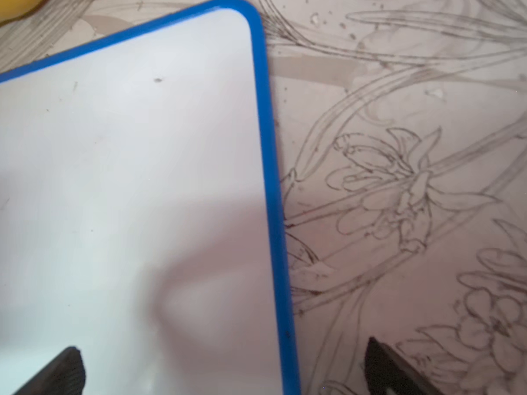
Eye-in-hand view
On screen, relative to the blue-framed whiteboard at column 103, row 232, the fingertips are lower.
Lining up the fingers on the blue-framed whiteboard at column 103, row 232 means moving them 0.06 m left and 0.01 m up.
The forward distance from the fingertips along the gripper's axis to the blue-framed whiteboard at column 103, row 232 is 0.06 m.
